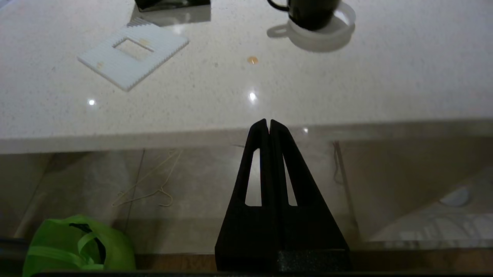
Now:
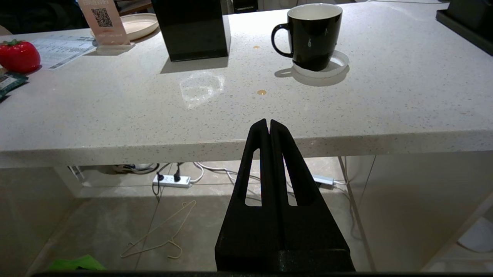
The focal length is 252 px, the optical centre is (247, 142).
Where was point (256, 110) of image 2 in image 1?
[247, 86]
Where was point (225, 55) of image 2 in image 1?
[207, 2]
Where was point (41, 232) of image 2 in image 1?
[25, 185]
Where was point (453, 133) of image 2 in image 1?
[464, 119]
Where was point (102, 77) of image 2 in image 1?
[55, 32]
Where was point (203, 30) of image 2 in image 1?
out of view
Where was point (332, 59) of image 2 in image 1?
[336, 13]
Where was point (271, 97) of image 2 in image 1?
[263, 67]
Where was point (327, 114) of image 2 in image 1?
[328, 92]
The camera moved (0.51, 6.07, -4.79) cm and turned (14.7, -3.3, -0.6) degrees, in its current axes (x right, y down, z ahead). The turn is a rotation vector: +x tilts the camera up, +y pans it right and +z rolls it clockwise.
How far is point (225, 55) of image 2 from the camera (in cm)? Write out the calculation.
Same point in image 1: (207, 2)
Lens distortion: small
With the camera's turn undone = (207, 2) rotated by (-14.7, 3.3, 0.6) degrees = (226, 78)
Disparity in y = 78 - 55 = 23 px
Pixels from centre = 78 - 142 = -64 px
Depth = (focal length * move down - pixels from centre * move ahead) / disparity = (252 * 6.07 - (-64) * (-4.79)) / 23 = (1529.64 - 306.56) / 23 = 1223.08 / 23 = 53.2 cm
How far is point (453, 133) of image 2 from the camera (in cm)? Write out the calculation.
Same point in image 1: (464, 119)
Lens distortion: small
With the camera's turn undone = (464, 119) rotated by (-14.7, 3.3, 0.6) degrees = (493, 187)
Disparity in y = 187 - 133 = 54 px
Pixels from centre = 187 - 142 = 45 px
Depth = (focal length * move down - pixels from centre * move ahead) / disparity = (252 * 6.07 - 45 * (-4.79)) / 54 = (1529.64 - (-215.55)) / 54 = 1745.19 / 54 = 32.3 cm
